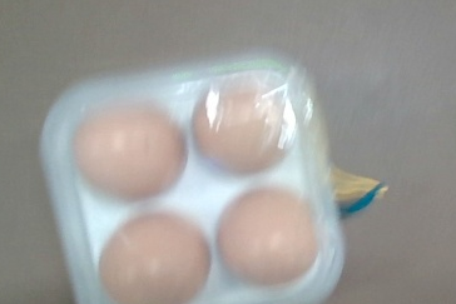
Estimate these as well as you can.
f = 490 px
**Wider than 0.06 meters? I mean the tan-orange egg at (129, 148).**
No

**Estimate the camera's range to the tan-orange egg at (129, 148). No need to be exact. Answer in a sentence.**
The depth is 0.18 meters.

